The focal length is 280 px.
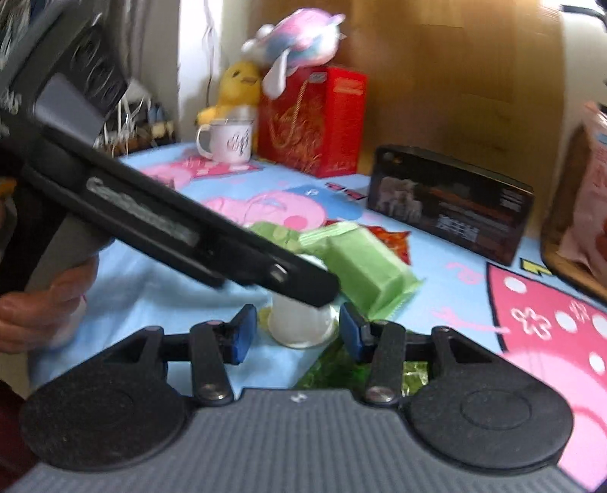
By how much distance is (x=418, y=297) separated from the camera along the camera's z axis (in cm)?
20.4

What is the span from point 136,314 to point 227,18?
2.934ft

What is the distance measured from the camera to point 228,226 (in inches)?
3.51

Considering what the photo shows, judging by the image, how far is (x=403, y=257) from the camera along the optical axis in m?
0.235

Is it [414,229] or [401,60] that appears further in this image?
[401,60]

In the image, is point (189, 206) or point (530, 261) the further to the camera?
point (530, 261)

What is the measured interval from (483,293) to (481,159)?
288mm

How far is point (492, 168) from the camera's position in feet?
1.217

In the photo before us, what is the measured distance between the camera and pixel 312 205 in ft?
1.161

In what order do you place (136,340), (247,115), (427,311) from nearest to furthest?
(136,340) < (427,311) < (247,115)

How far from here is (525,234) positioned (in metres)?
0.344

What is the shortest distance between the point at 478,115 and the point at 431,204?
21.9 cm

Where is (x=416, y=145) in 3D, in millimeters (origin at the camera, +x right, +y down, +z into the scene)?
(217, -176, 456)

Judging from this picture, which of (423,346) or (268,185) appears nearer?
(423,346)

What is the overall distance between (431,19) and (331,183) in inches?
13.93

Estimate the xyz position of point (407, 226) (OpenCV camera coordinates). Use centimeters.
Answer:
(13.1, -1.9, 31.6)

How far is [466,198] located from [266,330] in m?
0.242

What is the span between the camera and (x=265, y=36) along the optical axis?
1.429 ft

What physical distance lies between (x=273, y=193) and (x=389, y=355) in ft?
1.092

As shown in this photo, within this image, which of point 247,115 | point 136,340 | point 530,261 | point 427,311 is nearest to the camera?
point 136,340

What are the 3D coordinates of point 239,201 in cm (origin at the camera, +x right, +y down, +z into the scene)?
(-7.4, -5.4, 35.8)

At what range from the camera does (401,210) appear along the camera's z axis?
0.324 meters

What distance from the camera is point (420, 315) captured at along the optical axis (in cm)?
18.6
